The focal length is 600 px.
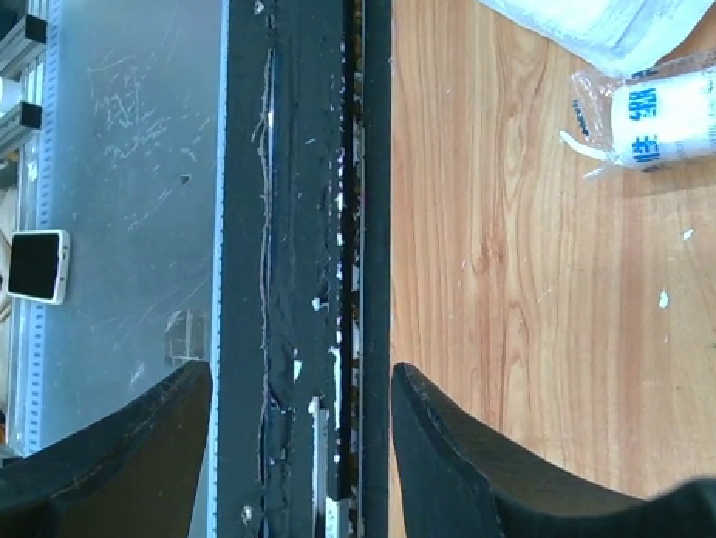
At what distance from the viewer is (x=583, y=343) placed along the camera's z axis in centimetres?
26.0

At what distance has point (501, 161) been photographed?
0.296 metres

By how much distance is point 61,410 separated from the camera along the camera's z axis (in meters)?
0.607

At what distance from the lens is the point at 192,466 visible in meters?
0.129

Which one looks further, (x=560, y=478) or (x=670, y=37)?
(x=670, y=37)

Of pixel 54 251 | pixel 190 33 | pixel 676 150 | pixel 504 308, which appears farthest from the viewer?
pixel 54 251

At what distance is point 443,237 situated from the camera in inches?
12.37

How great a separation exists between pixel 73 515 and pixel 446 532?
0.050m

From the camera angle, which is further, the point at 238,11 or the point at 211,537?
the point at 238,11

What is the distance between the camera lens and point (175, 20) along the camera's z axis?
20.40 inches

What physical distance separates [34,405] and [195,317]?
33.7 centimetres

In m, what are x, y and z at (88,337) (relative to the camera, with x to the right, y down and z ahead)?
(-0.266, 0.068, 0.577)

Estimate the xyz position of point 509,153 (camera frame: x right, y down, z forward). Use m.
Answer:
(0.072, -0.054, 0.294)

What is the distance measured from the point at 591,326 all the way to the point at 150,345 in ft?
1.194

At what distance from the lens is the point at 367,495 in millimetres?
342

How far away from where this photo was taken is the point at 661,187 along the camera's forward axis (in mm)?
246

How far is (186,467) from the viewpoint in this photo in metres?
0.122

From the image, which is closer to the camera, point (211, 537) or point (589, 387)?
point (589, 387)

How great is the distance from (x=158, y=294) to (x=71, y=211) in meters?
0.213

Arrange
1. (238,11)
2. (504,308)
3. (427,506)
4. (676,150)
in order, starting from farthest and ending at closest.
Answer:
(238,11) → (504,308) → (676,150) → (427,506)

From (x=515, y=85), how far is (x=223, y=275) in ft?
0.793

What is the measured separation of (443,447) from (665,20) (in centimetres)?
22.6

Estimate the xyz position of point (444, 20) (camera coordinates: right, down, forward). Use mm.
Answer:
(46, -131, 329)
